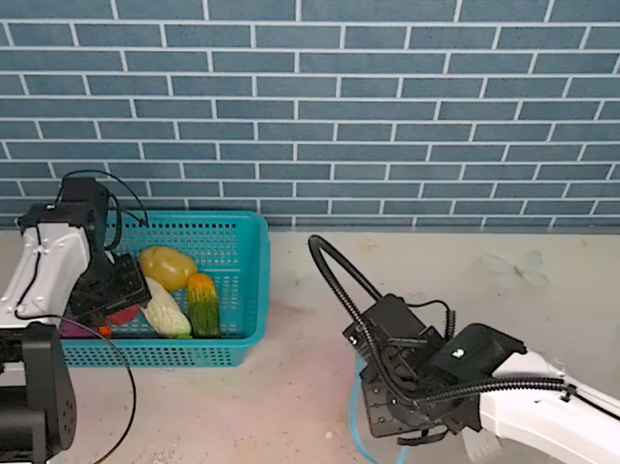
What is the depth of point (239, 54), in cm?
100.3
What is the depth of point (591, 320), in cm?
112.2
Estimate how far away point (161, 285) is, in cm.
109.8
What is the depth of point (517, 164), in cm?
116.1
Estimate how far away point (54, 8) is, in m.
0.95
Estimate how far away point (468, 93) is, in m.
1.06
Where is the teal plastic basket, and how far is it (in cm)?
(234, 248), 114.4 cm
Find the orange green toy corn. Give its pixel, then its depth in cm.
(203, 299), 108.3 cm
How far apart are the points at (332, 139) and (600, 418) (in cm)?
70.8
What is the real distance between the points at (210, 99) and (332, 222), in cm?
32.2
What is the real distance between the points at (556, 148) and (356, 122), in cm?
32.9
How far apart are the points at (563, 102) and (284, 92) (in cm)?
42.3
